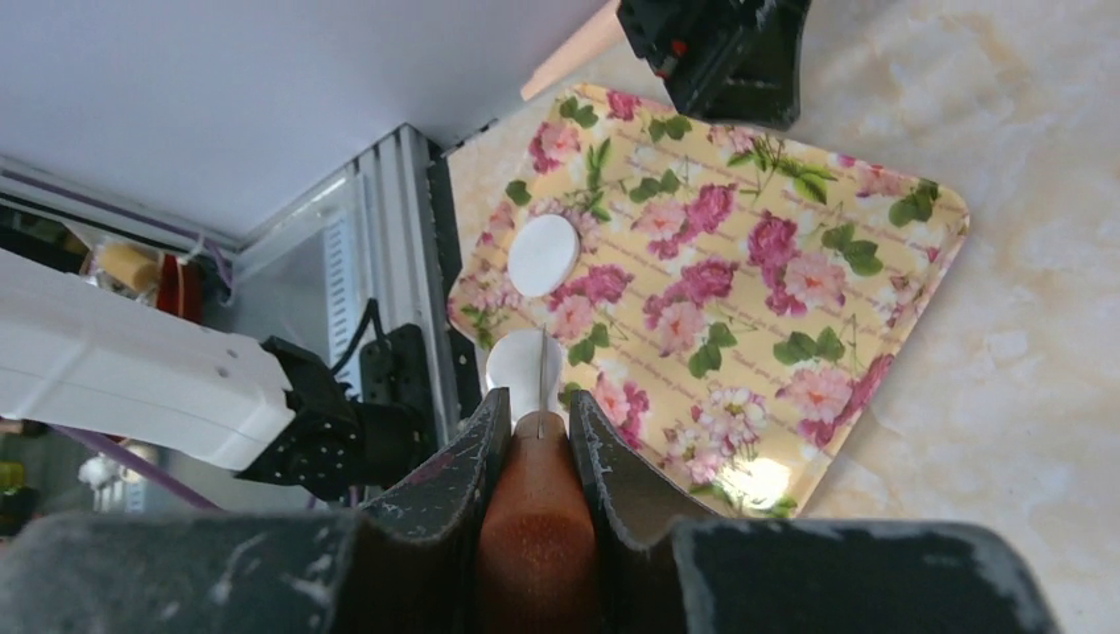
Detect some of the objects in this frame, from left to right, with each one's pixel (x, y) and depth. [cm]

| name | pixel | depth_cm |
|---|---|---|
| white round disc | [546, 251] | 42.6 |
| floral cutting board | [736, 300] | 34.7 |

